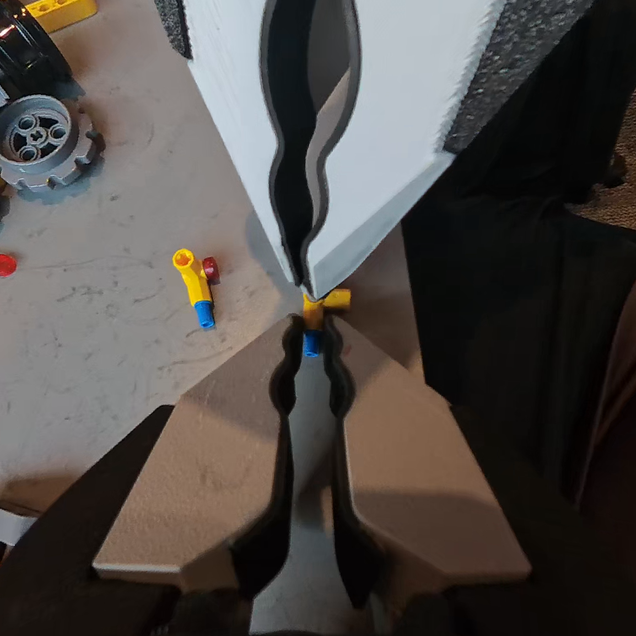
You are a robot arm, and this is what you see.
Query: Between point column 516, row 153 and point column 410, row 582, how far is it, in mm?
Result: Roughly 690mm.
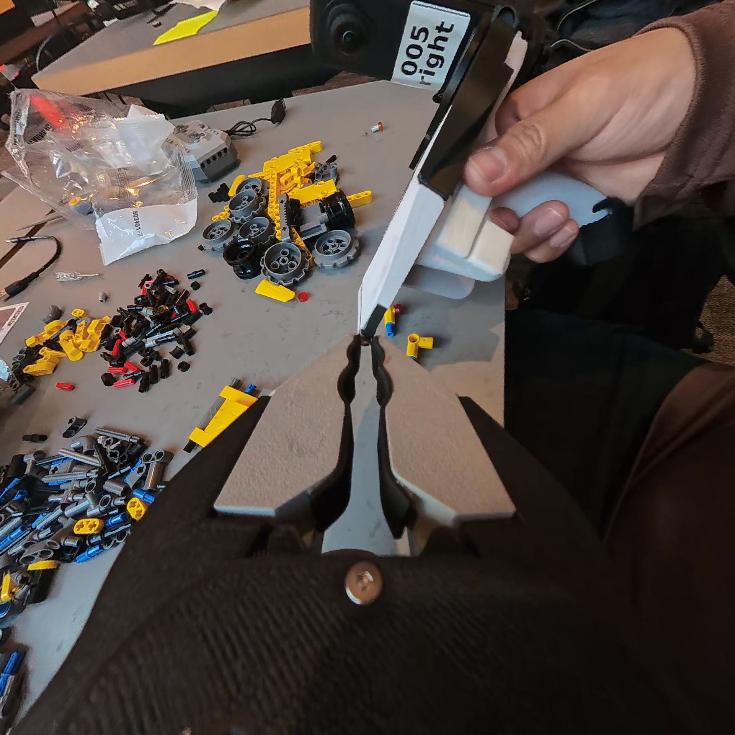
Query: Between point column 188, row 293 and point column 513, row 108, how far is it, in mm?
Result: Roughly 271mm.
